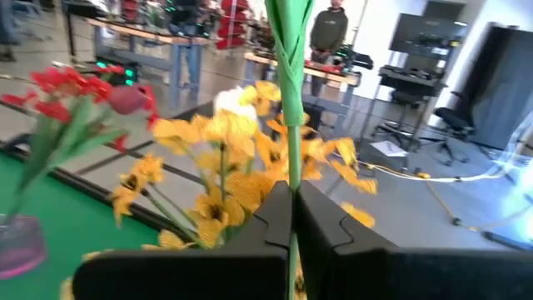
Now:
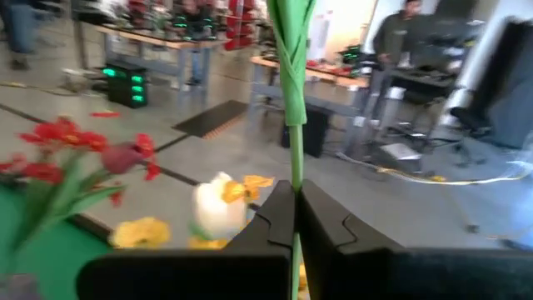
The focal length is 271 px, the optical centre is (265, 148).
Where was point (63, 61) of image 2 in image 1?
[52, 54]
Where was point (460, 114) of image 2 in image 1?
[445, 114]
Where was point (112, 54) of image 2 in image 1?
[104, 47]
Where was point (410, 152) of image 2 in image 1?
[397, 150]
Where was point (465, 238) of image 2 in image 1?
[449, 231]
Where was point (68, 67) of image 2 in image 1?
[57, 60]
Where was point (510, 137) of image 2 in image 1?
[490, 137]
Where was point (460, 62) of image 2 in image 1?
[445, 62]
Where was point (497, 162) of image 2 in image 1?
[479, 162]
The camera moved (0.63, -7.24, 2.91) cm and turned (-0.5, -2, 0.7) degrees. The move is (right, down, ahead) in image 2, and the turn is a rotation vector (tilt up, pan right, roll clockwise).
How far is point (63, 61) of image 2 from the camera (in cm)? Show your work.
In image 1: (52, 54)
Lens distortion: small
Without the rotation = (52, 54) rotated by (0.5, 2, -0.7) degrees = (65, 56)
Parallax in y = 56 - 61 = -5 px, too small to triangulate
Depth by eye ≈ 437.6 cm
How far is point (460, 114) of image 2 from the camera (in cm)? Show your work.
In image 1: (445, 114)
Lens distortion: small
Without the rotation = (445, 114) rotated by (0.5, 2, -0.7) degrees = (459, 108)
Parallax in y = 108 - 114 = -6 px, too small to triangulate
Depth by eye ≈ 340.9 cm
